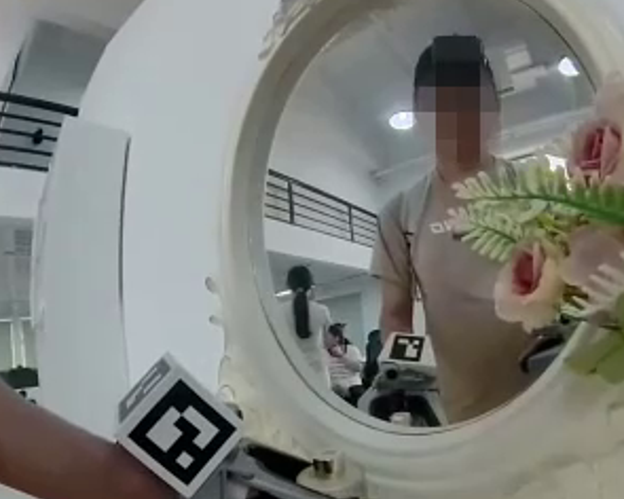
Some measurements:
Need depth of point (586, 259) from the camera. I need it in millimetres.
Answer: 108 mm.
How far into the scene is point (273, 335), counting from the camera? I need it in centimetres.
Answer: 42.8 cm.
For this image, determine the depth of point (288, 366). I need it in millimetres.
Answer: 397 mm.
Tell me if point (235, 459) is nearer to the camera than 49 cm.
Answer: Yes.
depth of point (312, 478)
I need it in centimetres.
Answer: 23.7 cm.
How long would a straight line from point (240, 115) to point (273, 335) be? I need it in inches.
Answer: 13.5 in.
